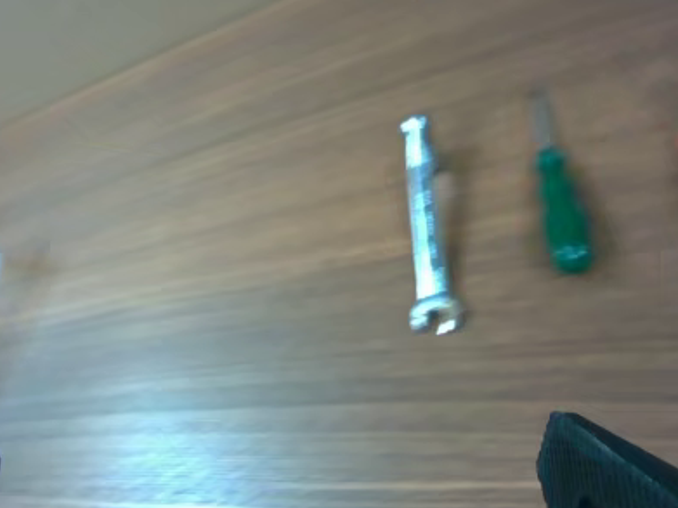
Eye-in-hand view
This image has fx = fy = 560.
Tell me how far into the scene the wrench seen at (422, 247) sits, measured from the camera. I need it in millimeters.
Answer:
In camera coordinates, the wrench seen at (422, 247) has a depth of 289 mm.
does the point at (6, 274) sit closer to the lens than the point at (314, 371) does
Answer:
No
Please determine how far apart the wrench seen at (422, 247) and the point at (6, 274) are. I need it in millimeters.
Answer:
The real-world distance between the wrench seen at (422, 247) and the point at (6, 274) is approximately 382 mm.
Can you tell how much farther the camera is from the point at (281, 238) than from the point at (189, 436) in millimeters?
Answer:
The point at (281, 238) is farther from the camera than the point at (189, 436) by 66 mm.
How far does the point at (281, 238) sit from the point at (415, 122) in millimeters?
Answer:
Going straight from the point at (415, 122) to the point at (281, 238) covers 107 mm.
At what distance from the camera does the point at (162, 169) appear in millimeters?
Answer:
The distance between the camera and the point at (162, 169) comes out to 471 mm.
